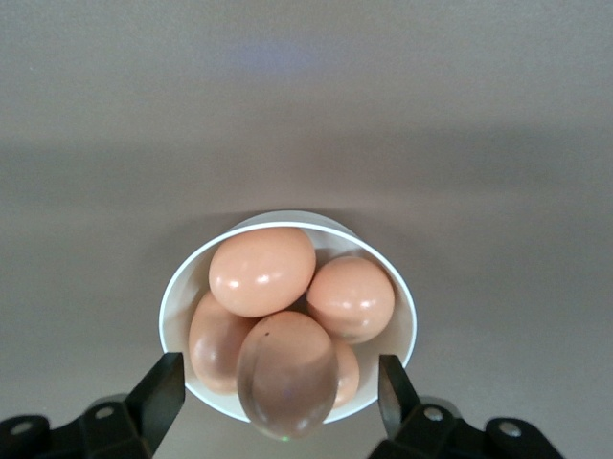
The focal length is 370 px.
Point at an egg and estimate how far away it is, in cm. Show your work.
Pixel: (288, 374)
Endpoints: (287, 312), (287, 439)
Apparent size = 439 - 312 = 127 px
Real size ≈ 4.8 cm
Depth = focal length · real size / apparent size = 370 · 4.8 / 127 = 14.0 cm
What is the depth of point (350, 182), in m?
0.187
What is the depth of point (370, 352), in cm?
18.5
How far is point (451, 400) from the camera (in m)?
0.243
